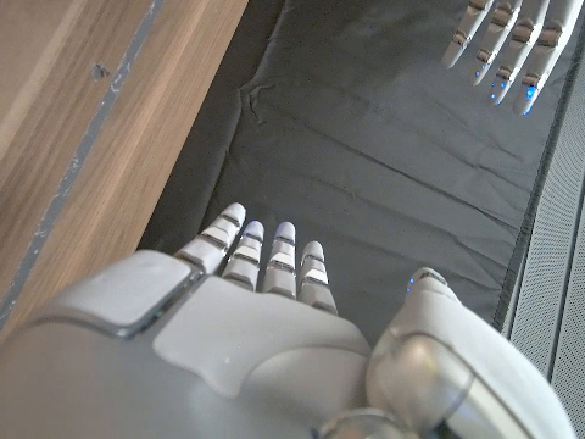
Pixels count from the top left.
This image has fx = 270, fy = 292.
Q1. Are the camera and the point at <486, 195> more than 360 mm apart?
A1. Yes

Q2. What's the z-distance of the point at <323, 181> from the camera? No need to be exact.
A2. Somewhere near 59 cm.

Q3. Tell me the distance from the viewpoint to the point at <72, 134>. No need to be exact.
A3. Estimated at 25 cm.

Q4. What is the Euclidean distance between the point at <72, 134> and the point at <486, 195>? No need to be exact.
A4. approx 80 cm

